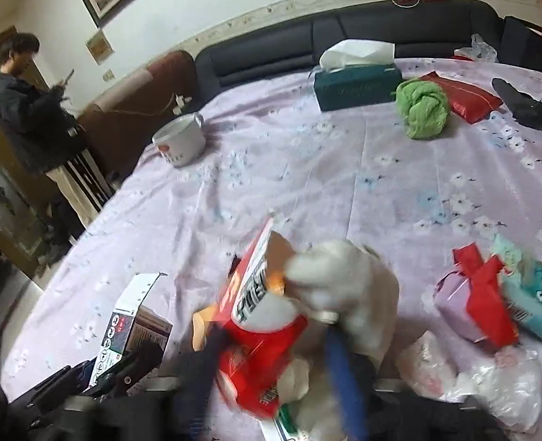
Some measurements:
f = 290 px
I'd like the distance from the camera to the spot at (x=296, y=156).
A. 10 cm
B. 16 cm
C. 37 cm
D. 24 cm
C
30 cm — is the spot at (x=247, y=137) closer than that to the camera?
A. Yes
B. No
B
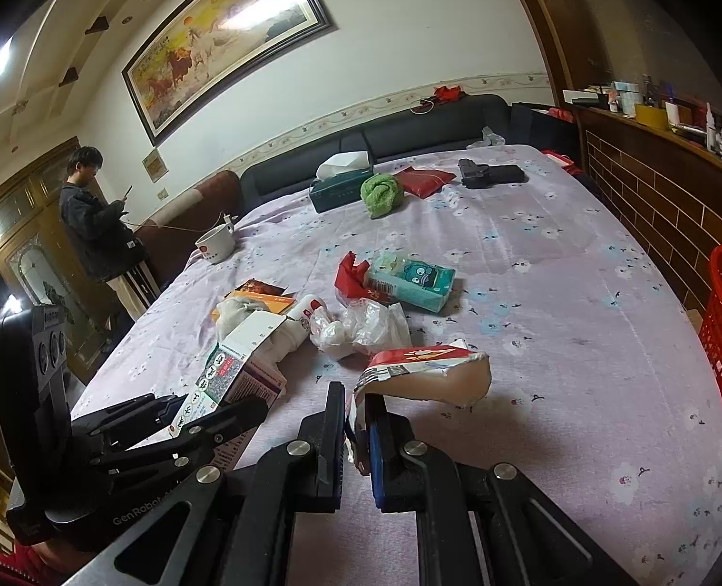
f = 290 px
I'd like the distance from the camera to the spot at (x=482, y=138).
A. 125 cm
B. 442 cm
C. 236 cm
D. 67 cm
A
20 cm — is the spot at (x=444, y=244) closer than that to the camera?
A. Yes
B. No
B
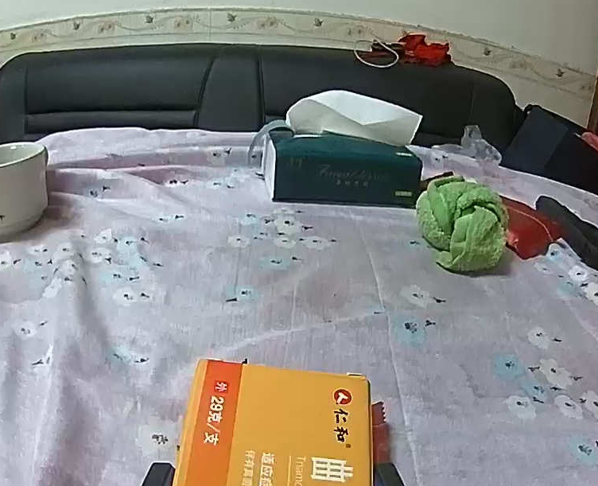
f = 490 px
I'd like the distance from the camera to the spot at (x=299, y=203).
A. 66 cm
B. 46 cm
B
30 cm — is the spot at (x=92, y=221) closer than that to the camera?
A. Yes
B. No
B
